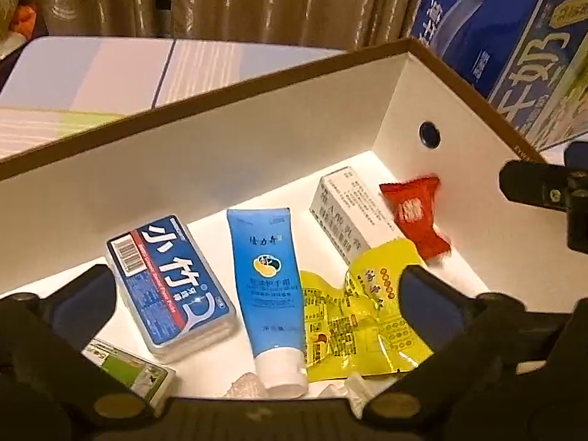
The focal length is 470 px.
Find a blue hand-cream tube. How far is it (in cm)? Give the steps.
Pixel: (272, 292)
Edge pixels: (240, 306), (302, 298)
Span in the image = √((302 − 240)² + (306 − 298)²) = 63 px
True span ≈ 3.8 cm
Distance from the camera = focal length × true span ÷ span in the image = 470 × 3.8 ÷ 63 = 28.3 cm
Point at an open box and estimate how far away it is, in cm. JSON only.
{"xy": [156, 158], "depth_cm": 25.7}
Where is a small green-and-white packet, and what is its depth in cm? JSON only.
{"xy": [133, 372], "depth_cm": 22.9}
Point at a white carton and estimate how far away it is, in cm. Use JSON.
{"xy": [350, 220], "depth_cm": 29.6}
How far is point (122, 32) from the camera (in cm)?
145.2
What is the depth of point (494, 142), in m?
0.271
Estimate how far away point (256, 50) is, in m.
0.471
